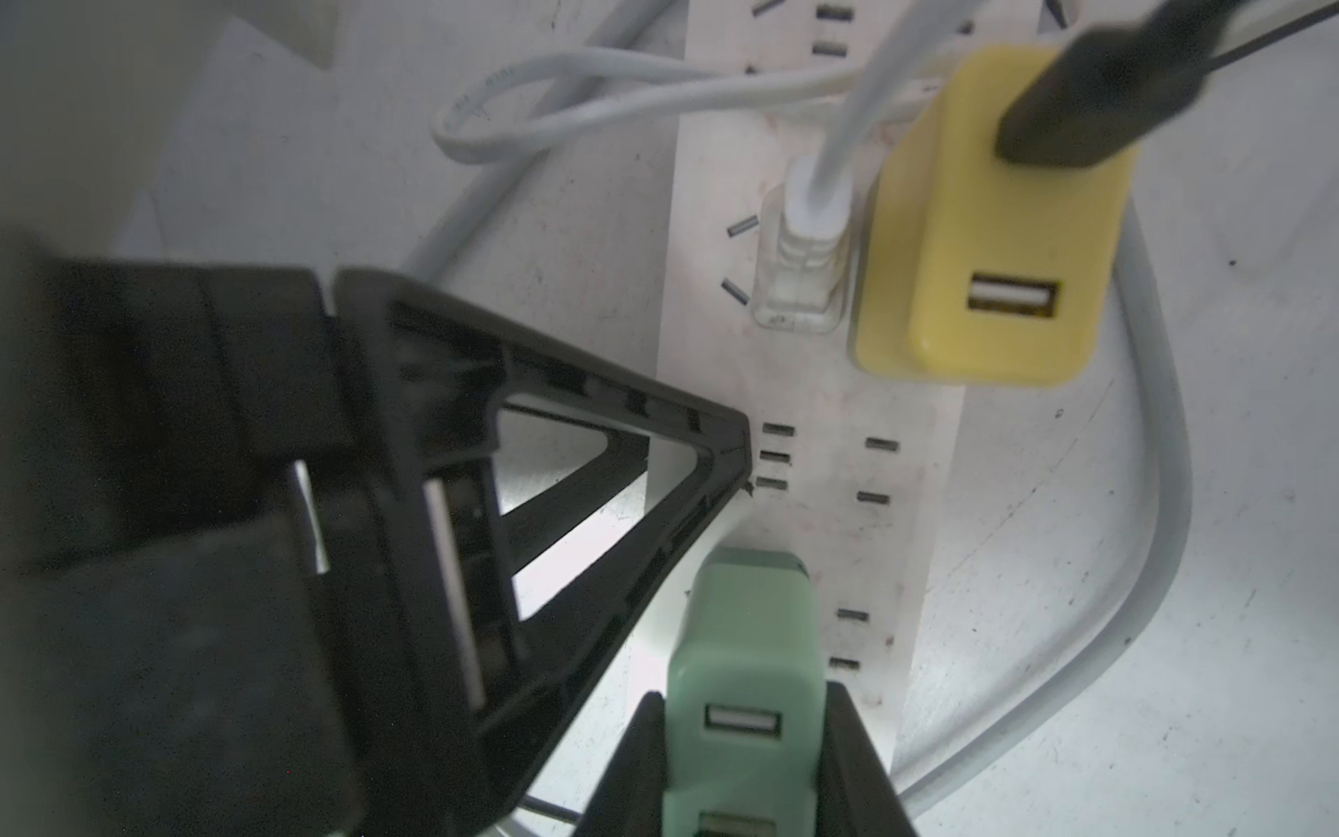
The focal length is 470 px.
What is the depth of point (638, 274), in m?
0.131
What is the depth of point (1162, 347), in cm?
13.1
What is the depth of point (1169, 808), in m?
0.154
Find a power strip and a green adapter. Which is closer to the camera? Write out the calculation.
Power strip: pixel (818, 462), depth ~ 10.9 cm
Green adapter: pixel (746, 637), depth ~ 7.7 cm
Compare the depths: 7.7 < 10.9
Answer: green adapter
